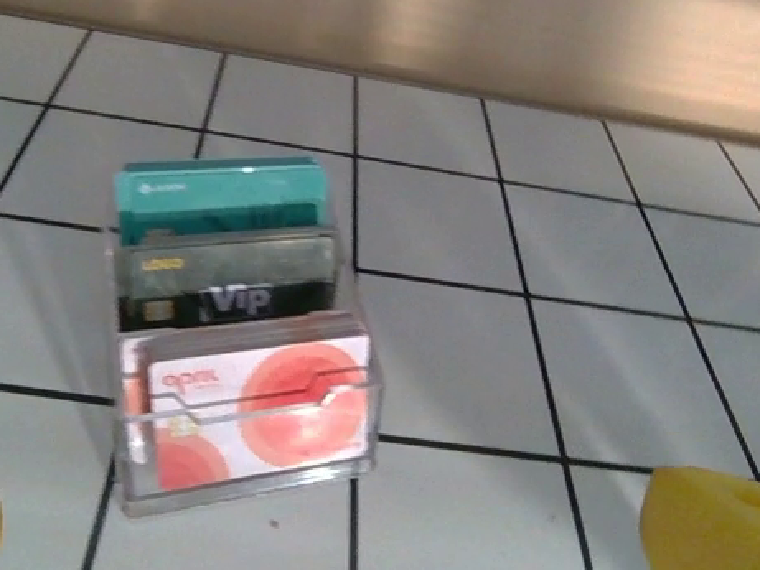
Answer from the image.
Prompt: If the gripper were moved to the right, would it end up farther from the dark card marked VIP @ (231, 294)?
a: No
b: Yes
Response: b: Yes

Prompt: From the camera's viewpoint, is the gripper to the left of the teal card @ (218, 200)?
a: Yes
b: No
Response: b: No

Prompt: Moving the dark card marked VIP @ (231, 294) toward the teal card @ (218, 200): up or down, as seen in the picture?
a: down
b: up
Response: b: up

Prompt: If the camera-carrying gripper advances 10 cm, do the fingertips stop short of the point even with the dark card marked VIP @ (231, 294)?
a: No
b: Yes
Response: b: Yes

